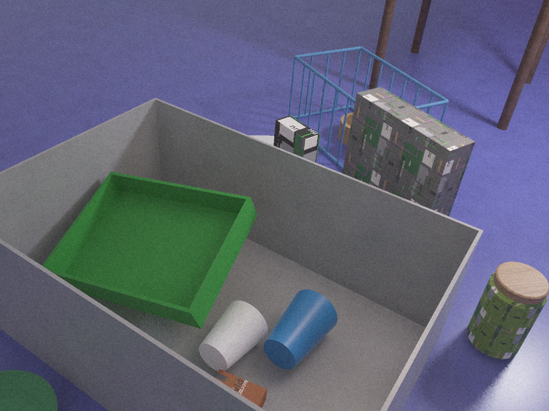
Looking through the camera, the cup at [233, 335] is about 0.738 m away.
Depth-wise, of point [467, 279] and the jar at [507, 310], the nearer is the jar at [507, 310].
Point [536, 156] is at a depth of 1.331 m.
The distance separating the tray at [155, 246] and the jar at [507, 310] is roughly 0.536 m.
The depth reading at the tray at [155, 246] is 0.835 m.
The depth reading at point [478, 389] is 0.774 m.
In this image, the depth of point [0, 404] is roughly 0.697 m.
